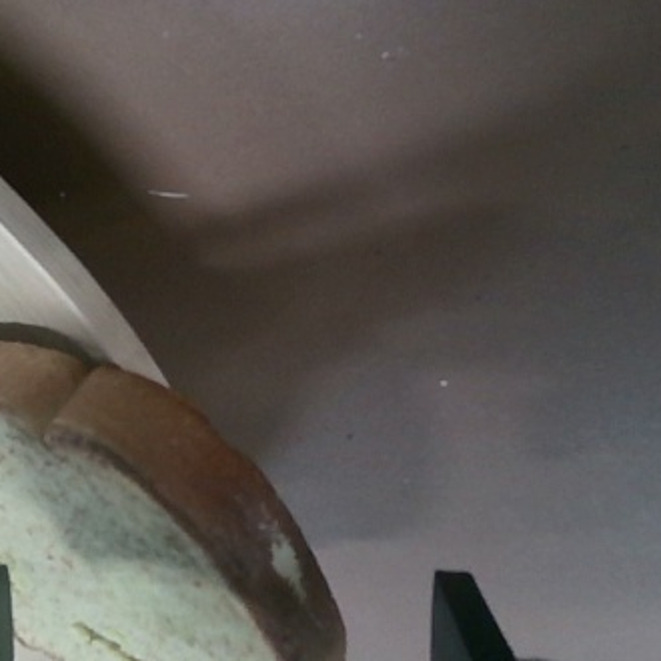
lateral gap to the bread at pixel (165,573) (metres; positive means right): -0.012
